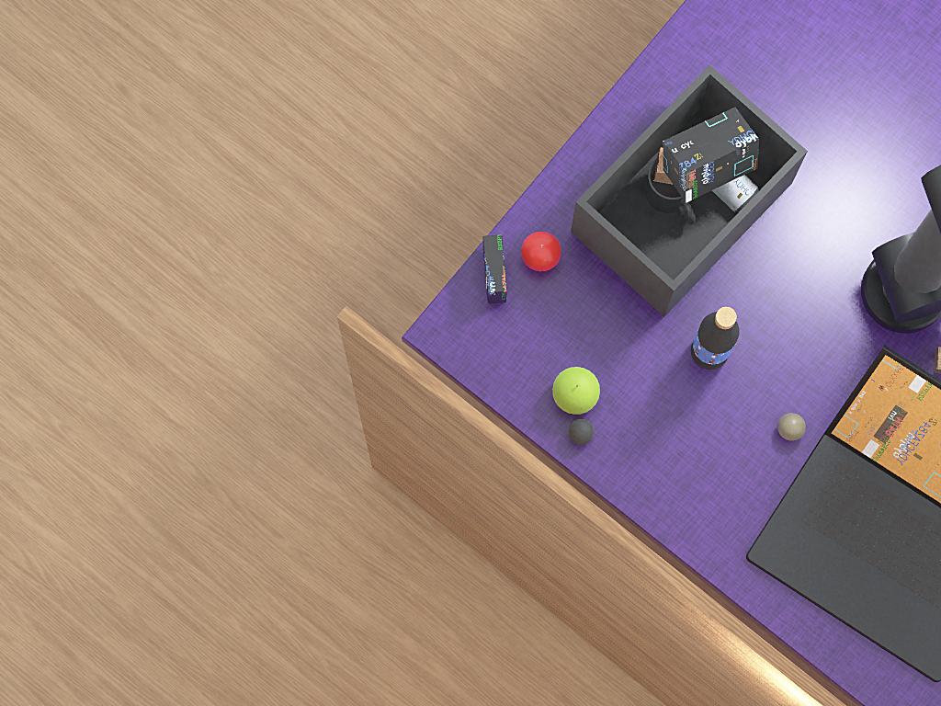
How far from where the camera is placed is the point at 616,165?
3.496 metres

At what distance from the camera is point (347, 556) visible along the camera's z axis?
431.0cm

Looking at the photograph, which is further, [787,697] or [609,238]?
[609,238]

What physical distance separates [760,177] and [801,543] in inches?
23.05

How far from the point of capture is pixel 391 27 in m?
4.535

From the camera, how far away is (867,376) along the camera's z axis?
136.27 inches

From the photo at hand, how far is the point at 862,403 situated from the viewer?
11.468 ft

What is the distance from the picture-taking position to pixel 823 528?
3537mm

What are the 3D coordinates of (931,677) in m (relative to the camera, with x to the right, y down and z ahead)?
(0.695, 0.490, 3.490)

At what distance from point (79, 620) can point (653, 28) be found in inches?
62.45

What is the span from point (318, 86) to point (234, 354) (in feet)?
1.818

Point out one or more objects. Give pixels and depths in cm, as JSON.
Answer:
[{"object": "box", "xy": [494, 268], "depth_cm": 356.2}]

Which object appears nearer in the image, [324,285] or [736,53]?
[736,53]

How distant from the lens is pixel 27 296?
441.6cm

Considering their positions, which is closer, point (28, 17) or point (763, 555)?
point (763, 555)

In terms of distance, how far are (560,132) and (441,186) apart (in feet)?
0.832

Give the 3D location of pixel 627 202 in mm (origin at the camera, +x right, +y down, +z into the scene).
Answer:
(247, -237, 3657)

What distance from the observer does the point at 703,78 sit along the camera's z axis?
3526mm
